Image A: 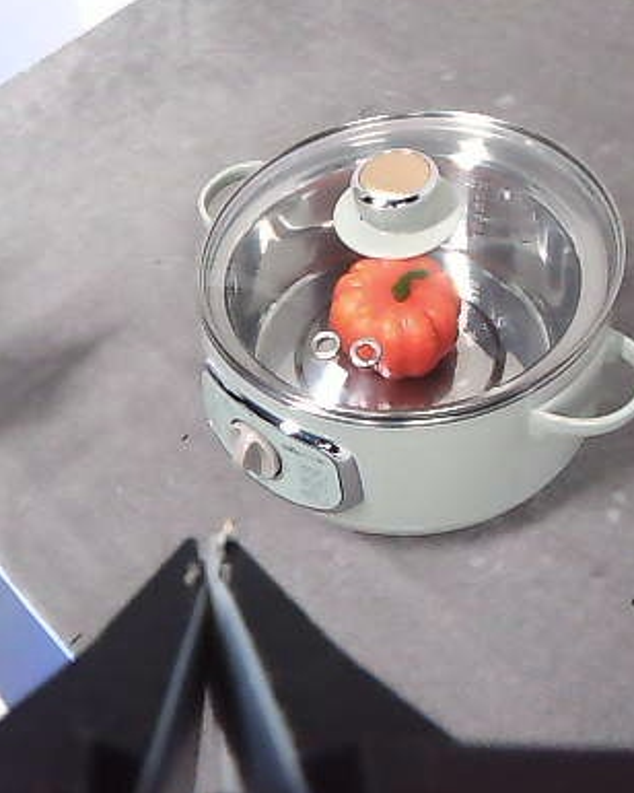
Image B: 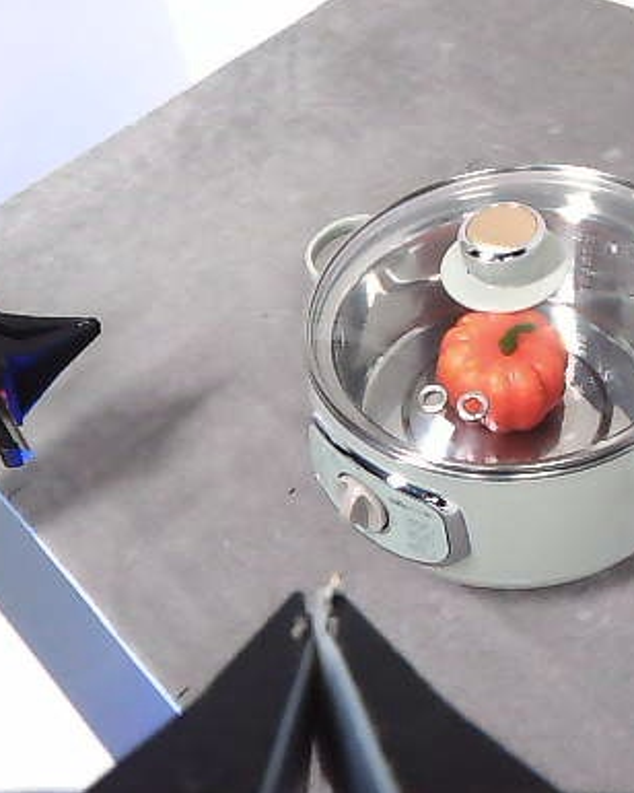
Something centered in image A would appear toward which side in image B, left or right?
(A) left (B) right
B
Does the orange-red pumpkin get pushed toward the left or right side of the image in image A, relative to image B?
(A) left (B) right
A
